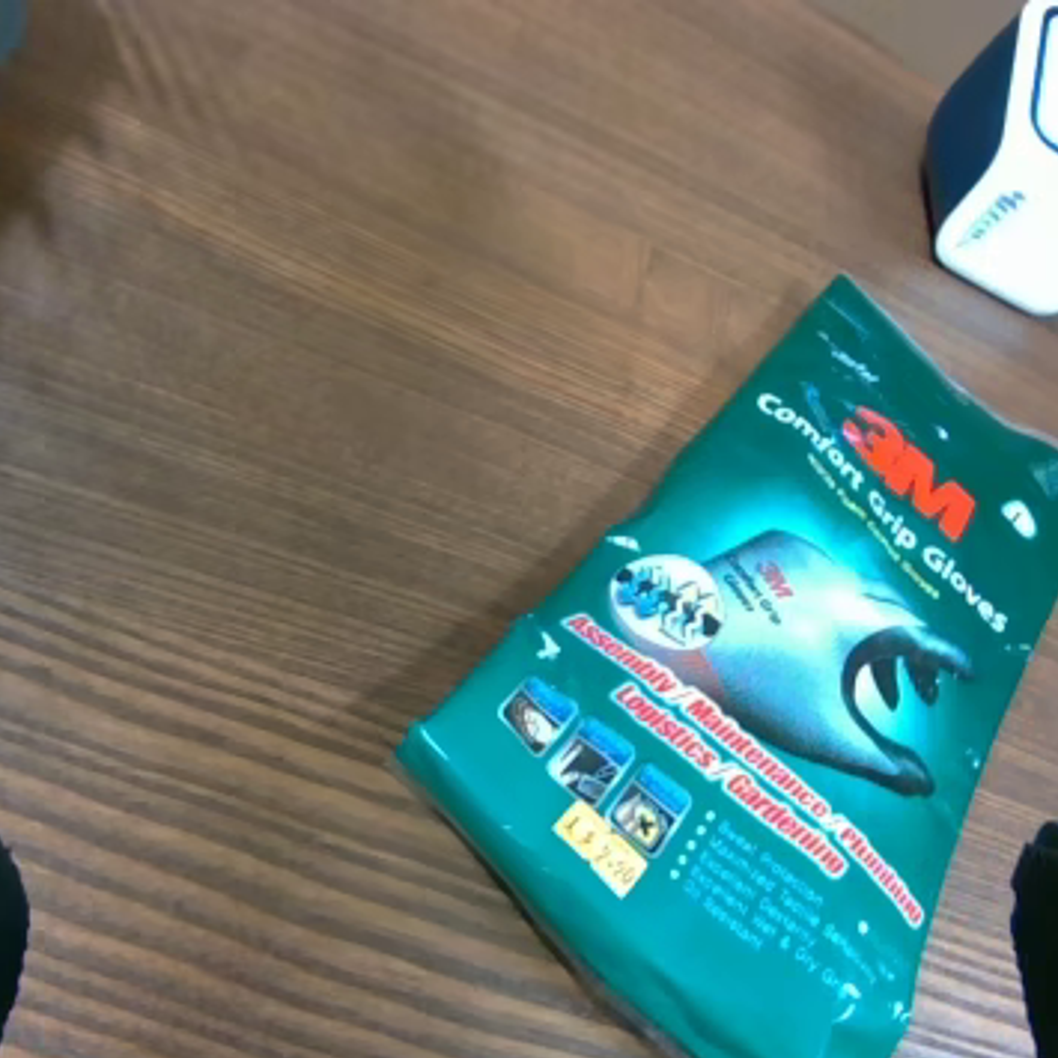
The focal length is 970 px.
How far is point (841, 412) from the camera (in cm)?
34.9
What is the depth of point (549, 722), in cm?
22.7
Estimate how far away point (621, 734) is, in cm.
23.1
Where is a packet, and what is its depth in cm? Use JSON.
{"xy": [695, 758], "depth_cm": 23.5}
